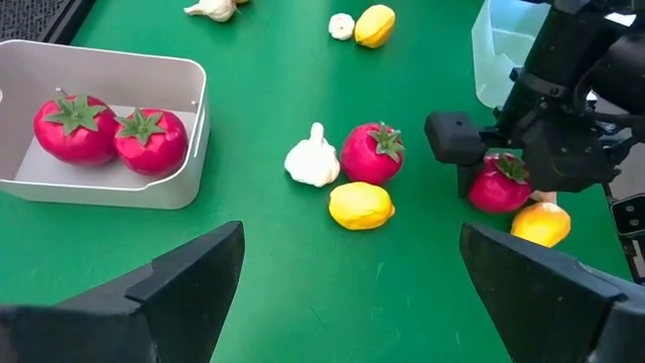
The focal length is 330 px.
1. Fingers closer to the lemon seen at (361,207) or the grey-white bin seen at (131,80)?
Relative to the fingertips, the closer of the grey-white bin and the lemon seen at (361,207) is the lemon.
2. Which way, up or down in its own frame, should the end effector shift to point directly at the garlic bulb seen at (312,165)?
To aim directly at the garlic bulb seen at (312,165), the end effector must shift, in its own frame, down.
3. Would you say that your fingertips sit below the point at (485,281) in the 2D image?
No.
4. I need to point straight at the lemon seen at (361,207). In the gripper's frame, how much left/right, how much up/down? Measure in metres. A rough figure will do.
In the end effector's frame, pointing the fingers straight at the lemon seen at (361,207) calls for a shift of 0.03m right and 0.08m down.
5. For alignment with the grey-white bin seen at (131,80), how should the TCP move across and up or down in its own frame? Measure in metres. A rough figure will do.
To line the gripper up with the grey-white bin seen at (131,80) in its own frame, it should move 0.22m left and 0.04m up.
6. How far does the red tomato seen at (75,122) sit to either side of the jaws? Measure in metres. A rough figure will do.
Measured sideways from the fingers, the position of the red tomato seen at (75,122) is 0.24m left.
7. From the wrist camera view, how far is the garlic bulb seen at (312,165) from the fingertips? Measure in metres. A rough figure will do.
Right now, the garlic bulb seen at (312,165) is 0.24m from the gripper tips.
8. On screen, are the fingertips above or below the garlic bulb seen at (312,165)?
In the photo, the fingertips are below the garlic bulb seen at (312,165).
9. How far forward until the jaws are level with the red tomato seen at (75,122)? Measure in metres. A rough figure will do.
Moving straight along its axis, the tool tip reaches the level of the red tomato seen at (75,122) after 0.20m.
